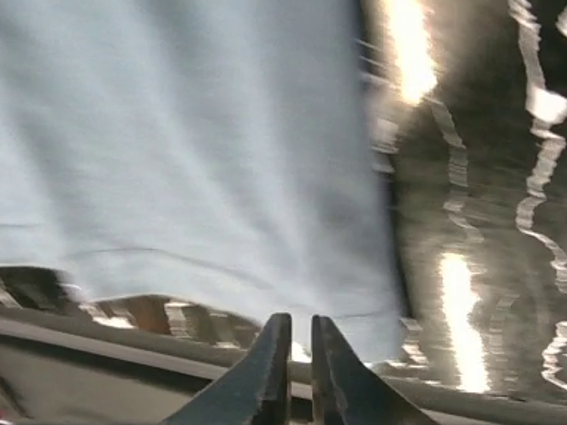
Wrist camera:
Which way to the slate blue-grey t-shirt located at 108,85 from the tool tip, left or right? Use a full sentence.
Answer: The slate blue-grey t-shirt located at 108,85 is positioned to the gripper's left.
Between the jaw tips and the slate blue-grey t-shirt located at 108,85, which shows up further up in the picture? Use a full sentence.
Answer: In the picture, the slate blue-grey t-shirt located at 108,85 appears further up.
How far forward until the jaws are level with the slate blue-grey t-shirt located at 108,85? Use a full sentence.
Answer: Along the tool axis, the slate blue-grey t-shirt located at 108,85 sits beyond the tool tip by 74 millimetres.
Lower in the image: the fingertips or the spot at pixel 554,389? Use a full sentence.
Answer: The spot at pixel 554,389 is lower in the image.
